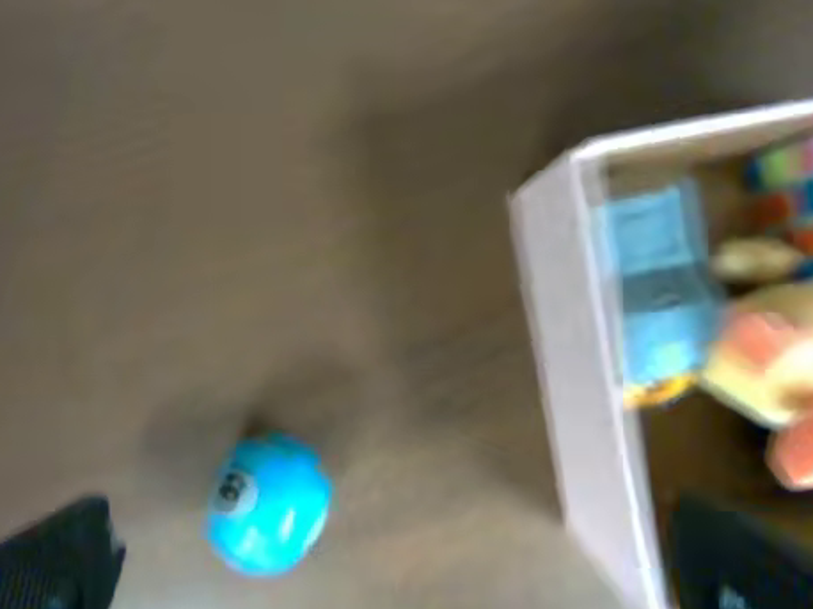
In normalised coordinates running from -1 at the right edge to +1 at the left edge, is the plush's horizontal coordinate positive or negative?
=> Negative.
Would pushing the plush toward the gripper mean moving it leftward in the camera's view?
=> Yes.
